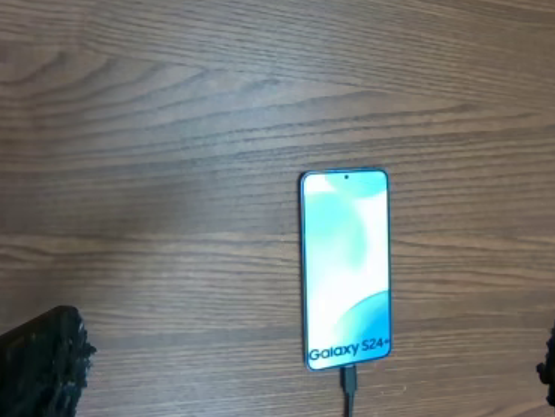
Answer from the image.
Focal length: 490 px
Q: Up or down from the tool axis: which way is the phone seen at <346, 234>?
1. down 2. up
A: 1
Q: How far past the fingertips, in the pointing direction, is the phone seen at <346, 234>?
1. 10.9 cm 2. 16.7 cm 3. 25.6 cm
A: 3
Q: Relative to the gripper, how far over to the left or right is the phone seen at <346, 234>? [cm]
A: Right: 1.7 cm
